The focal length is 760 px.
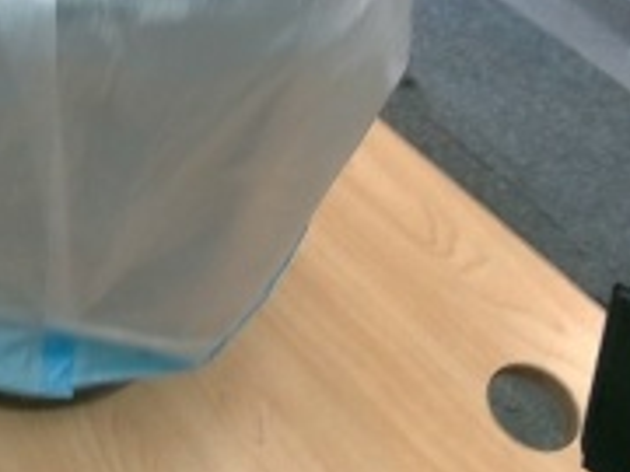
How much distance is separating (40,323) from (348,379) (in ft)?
0.676

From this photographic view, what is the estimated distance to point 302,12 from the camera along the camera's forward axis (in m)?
0.159

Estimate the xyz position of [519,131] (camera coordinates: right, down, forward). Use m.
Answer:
(0.350, -0.185, 1.471)

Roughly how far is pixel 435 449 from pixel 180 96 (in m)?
0.295

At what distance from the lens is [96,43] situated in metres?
0.140

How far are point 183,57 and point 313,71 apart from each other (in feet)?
0.111

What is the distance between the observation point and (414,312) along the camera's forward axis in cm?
44.8

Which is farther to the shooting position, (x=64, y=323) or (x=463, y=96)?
(x=463, y=96)

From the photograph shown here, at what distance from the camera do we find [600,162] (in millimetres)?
1468

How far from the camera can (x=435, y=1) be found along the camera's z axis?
1.635 metres

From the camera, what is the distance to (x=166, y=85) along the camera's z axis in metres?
0.154

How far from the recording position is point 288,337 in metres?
0.418

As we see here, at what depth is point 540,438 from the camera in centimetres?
42.6

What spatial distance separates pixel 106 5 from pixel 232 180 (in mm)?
62

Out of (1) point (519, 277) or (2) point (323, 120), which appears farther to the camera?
(1) point (519, 277)

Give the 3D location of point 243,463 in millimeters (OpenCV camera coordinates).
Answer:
(-35, 111, 370)

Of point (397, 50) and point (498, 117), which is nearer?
point (397, 50)

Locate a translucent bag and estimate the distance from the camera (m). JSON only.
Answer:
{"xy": [12, 106], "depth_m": 0.144}
